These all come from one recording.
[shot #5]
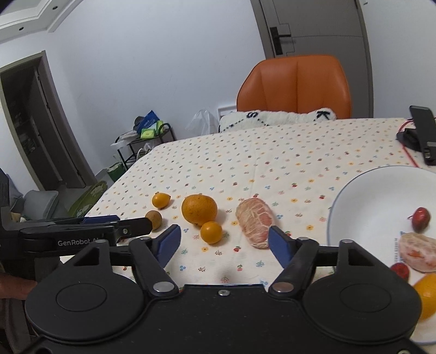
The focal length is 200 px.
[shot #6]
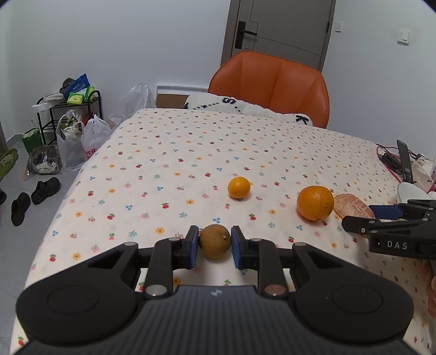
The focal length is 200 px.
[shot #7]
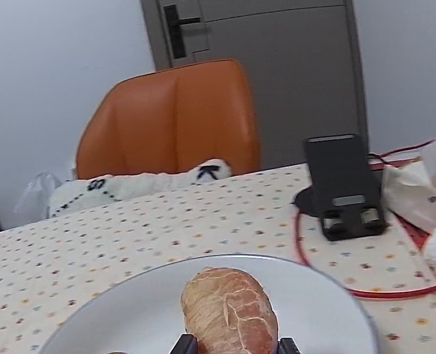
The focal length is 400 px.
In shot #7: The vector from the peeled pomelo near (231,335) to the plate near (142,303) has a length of 166 millimeters.
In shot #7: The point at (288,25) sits 1652 millimeters from the camera.
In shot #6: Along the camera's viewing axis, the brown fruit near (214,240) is 143 millimeters out.
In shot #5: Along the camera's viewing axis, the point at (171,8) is 1238 millimeters out.
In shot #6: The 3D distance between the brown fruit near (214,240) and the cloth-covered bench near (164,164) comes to 148 millimeters.
